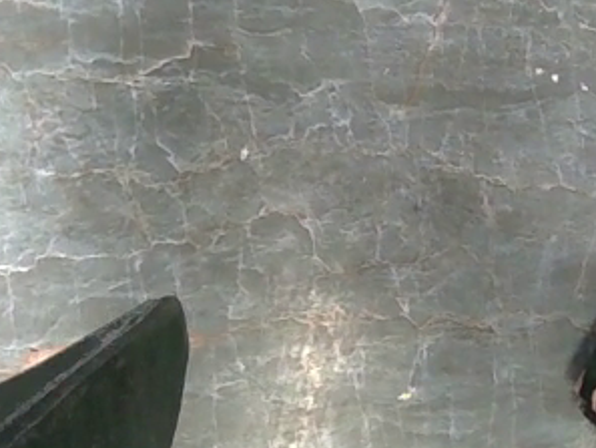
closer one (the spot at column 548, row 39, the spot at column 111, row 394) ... The spot at column 111, row 394
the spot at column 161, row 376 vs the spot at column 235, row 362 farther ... The spot at column 235, row 362
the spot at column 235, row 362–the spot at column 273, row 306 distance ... 23 mm
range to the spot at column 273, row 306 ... 305 mm
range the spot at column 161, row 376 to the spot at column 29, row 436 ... 44 mm
